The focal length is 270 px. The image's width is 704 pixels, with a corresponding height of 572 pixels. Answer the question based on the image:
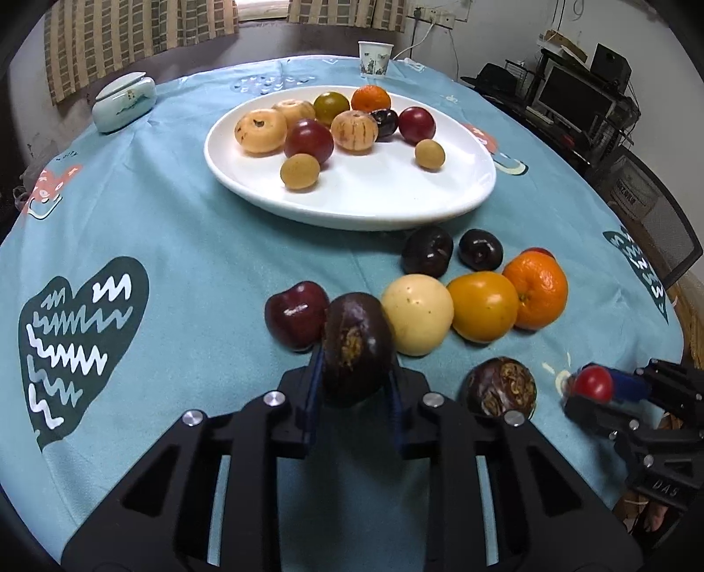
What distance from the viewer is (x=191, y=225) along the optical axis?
6.43 inches

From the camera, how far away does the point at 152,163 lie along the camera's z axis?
20.8 centimetres

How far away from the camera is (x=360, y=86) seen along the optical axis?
1.262 feet

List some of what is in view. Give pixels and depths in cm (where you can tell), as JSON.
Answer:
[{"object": "plate", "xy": [462, 194]}, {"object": "tablecloth", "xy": [176, 247], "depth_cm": 15.2}, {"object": "lidded jar", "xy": [126, 104]}, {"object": "cup", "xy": [374, 60], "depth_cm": 40.6}]

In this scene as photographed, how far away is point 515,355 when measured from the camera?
0.13 metres

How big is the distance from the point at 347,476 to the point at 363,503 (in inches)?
0.58

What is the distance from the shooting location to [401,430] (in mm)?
69

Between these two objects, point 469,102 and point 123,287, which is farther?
point 469,102

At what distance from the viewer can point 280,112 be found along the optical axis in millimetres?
210

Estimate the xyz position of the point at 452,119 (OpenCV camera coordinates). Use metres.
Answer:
(0.114, -0.179, 0.250)

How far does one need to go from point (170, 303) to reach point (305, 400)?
0.10m

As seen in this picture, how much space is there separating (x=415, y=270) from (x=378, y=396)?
7.1 cm

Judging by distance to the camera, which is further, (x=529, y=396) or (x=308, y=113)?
(x=308, y=113)

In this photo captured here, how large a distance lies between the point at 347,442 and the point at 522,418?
7.3 cm

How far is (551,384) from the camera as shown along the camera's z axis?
124 millimetres

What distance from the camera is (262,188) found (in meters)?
0.18

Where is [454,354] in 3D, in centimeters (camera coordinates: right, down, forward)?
(5.4, 3.9, 13.1)
